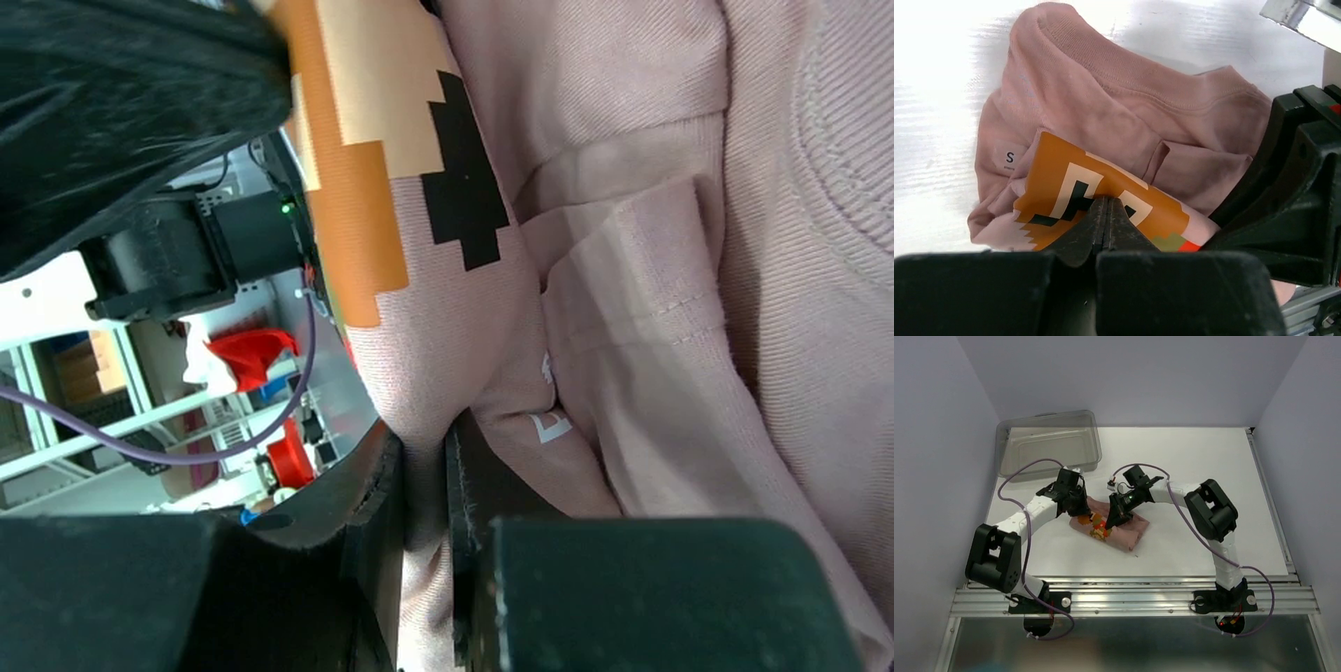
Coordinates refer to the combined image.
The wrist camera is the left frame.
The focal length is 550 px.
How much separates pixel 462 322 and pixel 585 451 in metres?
0.06

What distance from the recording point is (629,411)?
0.431 feet

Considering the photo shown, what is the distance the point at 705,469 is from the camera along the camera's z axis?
4.53 inches

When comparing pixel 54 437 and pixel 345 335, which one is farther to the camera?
pixel 54 437

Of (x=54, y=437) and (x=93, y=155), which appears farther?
(x=54, y=437)

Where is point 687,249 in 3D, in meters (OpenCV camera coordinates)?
(0.045, -0.017, 0.105)

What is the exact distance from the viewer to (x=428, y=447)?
0.404ft

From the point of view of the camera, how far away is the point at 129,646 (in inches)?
1.17

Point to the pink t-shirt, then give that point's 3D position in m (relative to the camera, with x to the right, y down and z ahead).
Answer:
[656,281], at (0.040, -0.012, 0.107)

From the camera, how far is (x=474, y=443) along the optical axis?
0.11 meters

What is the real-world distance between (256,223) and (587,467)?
33.0 centimetres

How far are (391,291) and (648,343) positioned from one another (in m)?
0.06

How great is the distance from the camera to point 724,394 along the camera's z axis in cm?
10.4

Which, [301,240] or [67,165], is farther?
[301,240]

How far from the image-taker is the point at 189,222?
37.8 centimetres

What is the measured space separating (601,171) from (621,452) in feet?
0.22

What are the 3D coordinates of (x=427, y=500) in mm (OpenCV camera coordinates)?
(-5, 36, 124)

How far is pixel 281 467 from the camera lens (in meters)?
1.05
